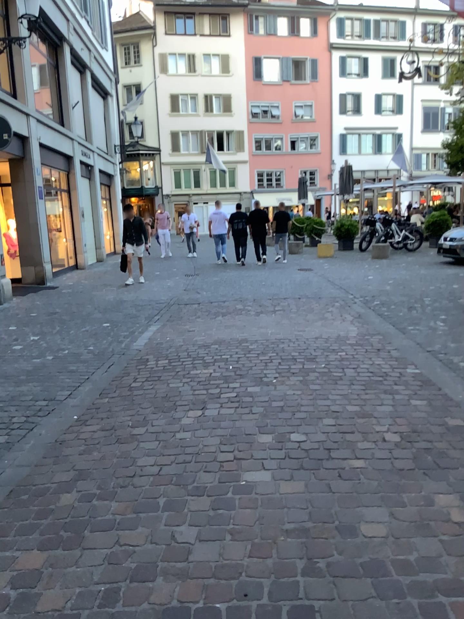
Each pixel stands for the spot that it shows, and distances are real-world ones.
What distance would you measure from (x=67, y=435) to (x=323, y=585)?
6.66 ft

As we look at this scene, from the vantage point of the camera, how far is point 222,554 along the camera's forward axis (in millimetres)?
1950

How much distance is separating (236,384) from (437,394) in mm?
1475

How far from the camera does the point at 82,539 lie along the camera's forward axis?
210cm

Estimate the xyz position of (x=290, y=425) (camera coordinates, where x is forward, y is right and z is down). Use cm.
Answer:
(315, 36, 75)

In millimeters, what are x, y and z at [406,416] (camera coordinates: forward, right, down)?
(3223, 1102, 712)

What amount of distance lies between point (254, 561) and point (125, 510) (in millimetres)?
685

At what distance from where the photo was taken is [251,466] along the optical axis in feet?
8.64

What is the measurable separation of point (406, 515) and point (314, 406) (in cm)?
135

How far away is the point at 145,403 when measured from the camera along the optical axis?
3742 mm

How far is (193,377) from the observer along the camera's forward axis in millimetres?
4309

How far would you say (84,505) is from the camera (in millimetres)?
2369

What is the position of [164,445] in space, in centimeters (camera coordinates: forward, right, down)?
(299, -39, 83)

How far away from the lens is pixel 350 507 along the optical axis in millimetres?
2203

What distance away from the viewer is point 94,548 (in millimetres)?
2035

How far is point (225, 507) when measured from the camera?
2262 millimetres
